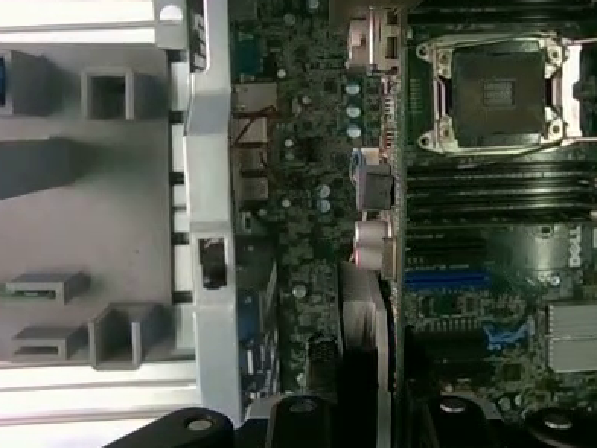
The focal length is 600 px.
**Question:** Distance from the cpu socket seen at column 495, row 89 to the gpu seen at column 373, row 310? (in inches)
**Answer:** Approximately 10.4 in.

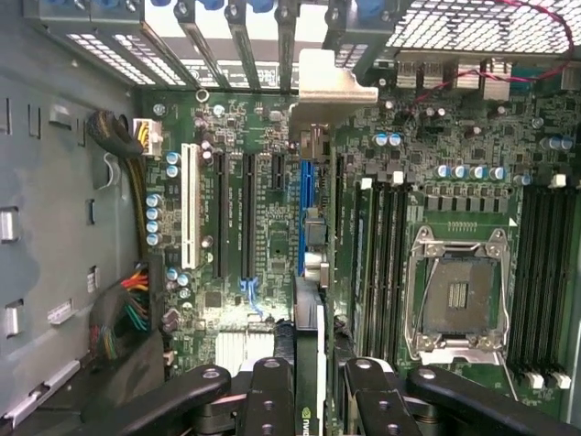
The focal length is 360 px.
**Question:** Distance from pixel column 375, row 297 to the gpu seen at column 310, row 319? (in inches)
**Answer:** Approximately 5.8 in.

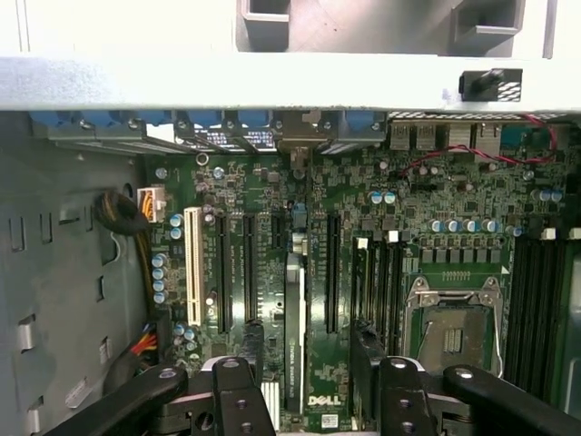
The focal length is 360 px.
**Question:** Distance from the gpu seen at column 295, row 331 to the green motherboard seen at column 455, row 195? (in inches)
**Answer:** Approximately 6.2 in.

